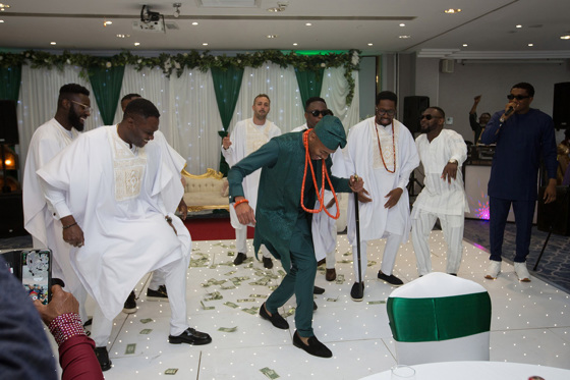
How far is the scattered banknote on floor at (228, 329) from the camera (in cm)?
403.1
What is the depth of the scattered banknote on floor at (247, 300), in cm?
469.5
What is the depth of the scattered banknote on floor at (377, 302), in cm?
462.1
